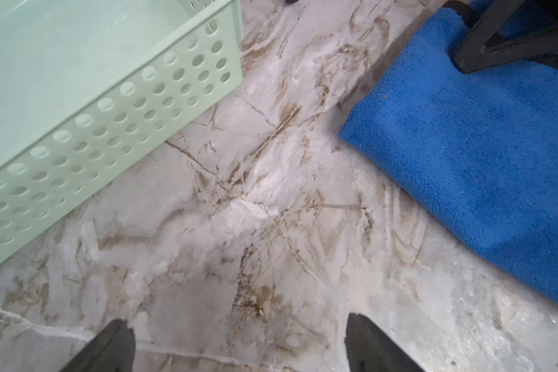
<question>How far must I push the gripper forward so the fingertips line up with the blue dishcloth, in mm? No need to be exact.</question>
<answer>95 mm</answer>
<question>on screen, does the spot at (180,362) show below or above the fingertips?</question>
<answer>Below</answer>
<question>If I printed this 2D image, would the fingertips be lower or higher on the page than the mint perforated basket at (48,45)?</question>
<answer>Lower</answer>
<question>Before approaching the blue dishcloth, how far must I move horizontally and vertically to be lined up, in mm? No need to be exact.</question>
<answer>Right by 164 mm, up by 29 mm</answer>
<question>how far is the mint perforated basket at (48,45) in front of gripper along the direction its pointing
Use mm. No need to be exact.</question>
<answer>221 mm</answer>
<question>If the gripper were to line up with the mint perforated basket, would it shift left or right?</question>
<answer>Left</answer>
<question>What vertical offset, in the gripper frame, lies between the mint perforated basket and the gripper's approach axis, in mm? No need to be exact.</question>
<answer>Up by 75 mm</answer>
